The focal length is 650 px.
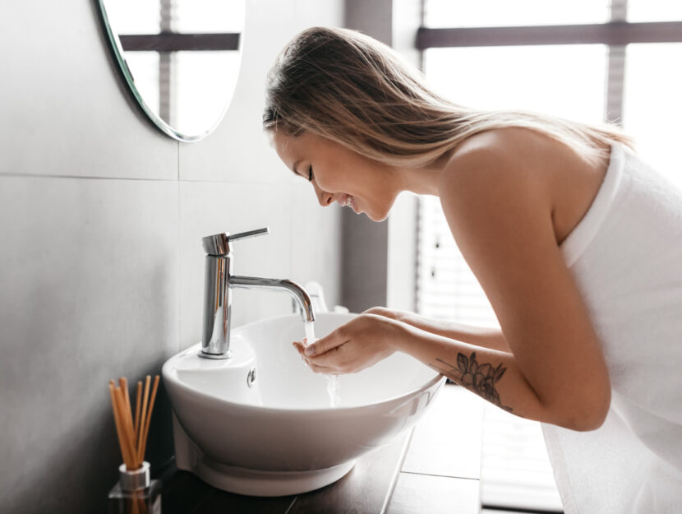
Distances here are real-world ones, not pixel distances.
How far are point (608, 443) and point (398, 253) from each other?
4.62 feet

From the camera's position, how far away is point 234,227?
131 centimetres

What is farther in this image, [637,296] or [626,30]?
[626,30]

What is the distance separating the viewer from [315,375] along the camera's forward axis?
128cm

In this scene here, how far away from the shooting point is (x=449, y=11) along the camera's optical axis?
2.49m

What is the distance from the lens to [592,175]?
854mm

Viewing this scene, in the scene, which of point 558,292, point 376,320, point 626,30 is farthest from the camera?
point 626,30

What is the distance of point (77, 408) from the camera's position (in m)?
0.86

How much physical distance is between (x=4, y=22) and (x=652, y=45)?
2.30 meters

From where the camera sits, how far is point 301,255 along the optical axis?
175 centimetres

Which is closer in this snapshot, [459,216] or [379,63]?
[459,216]

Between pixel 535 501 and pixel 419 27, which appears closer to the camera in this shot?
pixel 535 501

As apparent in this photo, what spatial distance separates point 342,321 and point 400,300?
42.5 inches

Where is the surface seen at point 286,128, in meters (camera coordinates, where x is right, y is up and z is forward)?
(-0.09, 0.21, 1.08)

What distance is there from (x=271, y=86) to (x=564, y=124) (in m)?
0.46

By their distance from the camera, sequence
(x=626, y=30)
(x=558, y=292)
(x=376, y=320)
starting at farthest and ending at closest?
(x=626, y=30)
(x=376, y=320)
(x=558, y=292)

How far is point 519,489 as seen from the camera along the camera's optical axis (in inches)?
65.5

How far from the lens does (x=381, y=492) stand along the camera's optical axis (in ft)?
3.33

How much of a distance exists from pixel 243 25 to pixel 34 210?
0.72 meters

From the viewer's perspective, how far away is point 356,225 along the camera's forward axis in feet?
7.34

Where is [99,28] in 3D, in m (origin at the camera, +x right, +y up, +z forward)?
(-0.32, 0.30, 0.85)

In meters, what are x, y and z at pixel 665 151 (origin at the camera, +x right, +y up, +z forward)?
(1.15, 0.37, 2.32)

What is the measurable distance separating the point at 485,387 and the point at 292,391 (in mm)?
478
